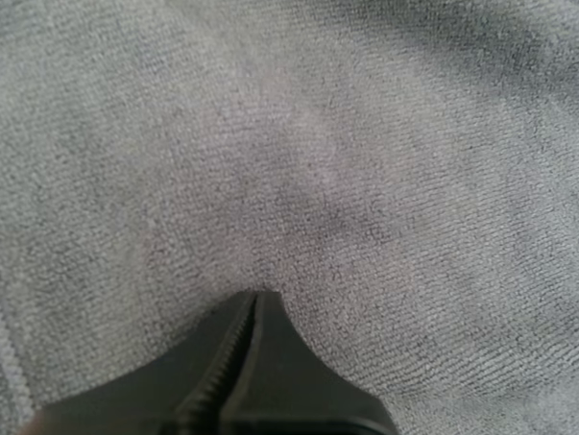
what is distance of the towel near x=369, y=157 to the camera
Use inches. -> The depth at the towel near x=369, y=157 is 5.8 inches.
Figure out whether the surface at x=412, y=120 or the surface at x=155, y=350 is nearer the camera. -> Weighing the surface at x=155, y=350 against the surface at x=412, y=120 for camera distance, the nearer is the surface at x=155, y=350.
What is the direct line distance between the towel near x=369, y=157 and the surface at x=245, y=90? Use inches. -> The surface at x=245, y=90 lies at a distance from the towel near x=369, y=157 of about 2.1 inches.
How far is the surface at x=331, y=129 from me, looking through this camera? Use inches. -> The surface at x=331, y=129 sits 5.8 inches from the camera.
i need the depth for the surface at x=411, y=369
Use inches. -> Seen from the camera, the surface at x=411, y=369 lies at a depth of 5.8 inches.
How far off is the surface at x=116, y=24 from whoever took this picture? Use inches. -> The surface at x=116, y=24 appears at a camera distance of 5.0 inches.
how far away is the surface at x=412, y=120 from the surface at x=116, y=24
Use inches. -> Measured point to point, the surface at x=116, y=24 and the surface at x=412, y=120 are 4.5 inches apart.
The surface at x=281, y=52 — depth? Use inches. -> In camera coordinates, the surface at x=281, y=52 has a depth of 5.7 inches.
